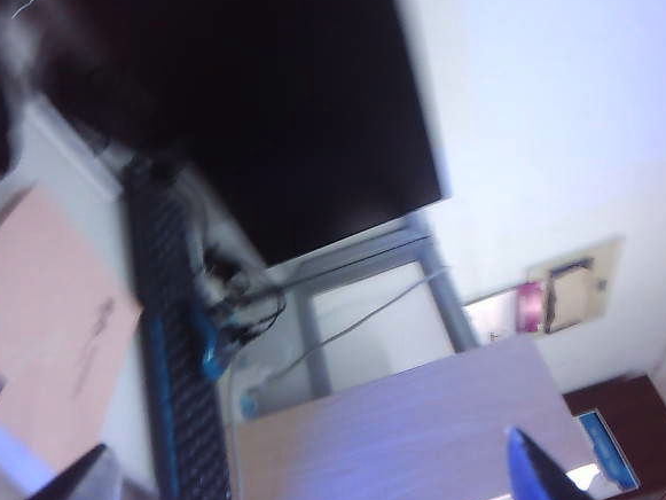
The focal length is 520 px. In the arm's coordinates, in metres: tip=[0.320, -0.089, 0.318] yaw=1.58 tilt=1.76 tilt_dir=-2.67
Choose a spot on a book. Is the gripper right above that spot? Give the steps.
Book: pixel (48, 333)
Where the gripper would land: left of the picture
Error right in the picture ≈ -0.050 m, after correcting for the viewing angle (in raw pixels, the point is right of the landing spot)
Error up in the picture ≈ 0.294 m
Picture right, in the arm's axes = (cos(yaw), sin(yaw)) = (cos(1.58), sin(1.58)) = (-0.009, 1.000)
Picture up, in the arm's axes = (-sin(yaw), cos(yaw)) = (-1.000, -0.009)
Move = error right · picture right + error up · picture up = -0.050 · (-0.009, 1.000) + 0.294 · (-1.000, -0.009) = (-0.294, -0.053) m
Goal = tip + move = (0.320, -0.089) + (-0.294, -0.053) = (0.026, -0.142) m
Length of the move = √((-0.294)² + (-0.053)²) = 0.299 m
Lined up (within 0.02 m)? 0.299 ≥ 0.02, so no
